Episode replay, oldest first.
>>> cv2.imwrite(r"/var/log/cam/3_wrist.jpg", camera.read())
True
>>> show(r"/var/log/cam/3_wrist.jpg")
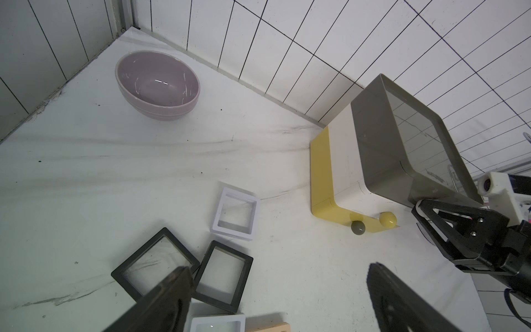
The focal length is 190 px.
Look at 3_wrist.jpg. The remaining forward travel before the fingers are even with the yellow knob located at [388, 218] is 199 mm.
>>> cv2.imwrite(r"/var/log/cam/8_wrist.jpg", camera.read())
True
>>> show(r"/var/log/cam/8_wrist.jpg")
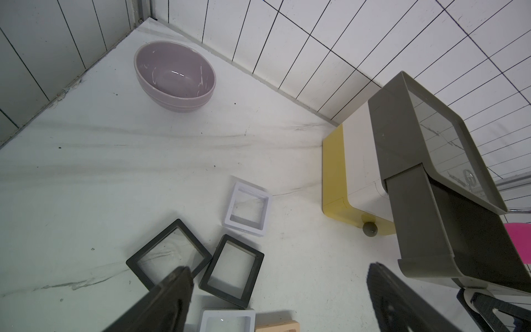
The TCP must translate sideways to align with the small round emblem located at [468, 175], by 306 mm right.
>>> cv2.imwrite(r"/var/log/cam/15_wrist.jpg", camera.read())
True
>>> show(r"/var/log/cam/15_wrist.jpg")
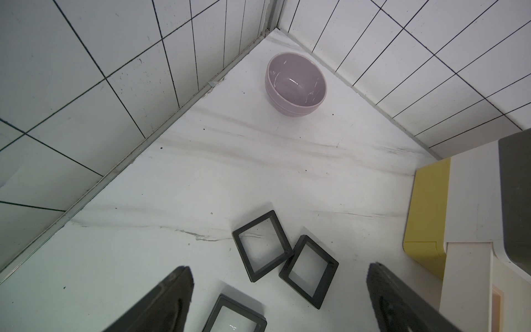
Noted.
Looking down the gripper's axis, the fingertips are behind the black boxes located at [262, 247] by 138 mm.
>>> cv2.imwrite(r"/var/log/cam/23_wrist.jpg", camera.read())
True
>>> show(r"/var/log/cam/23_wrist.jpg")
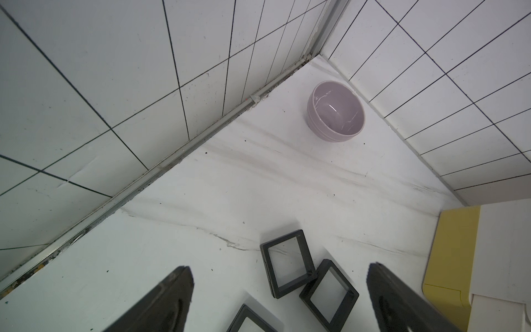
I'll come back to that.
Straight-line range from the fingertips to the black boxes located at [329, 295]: 259 mm.
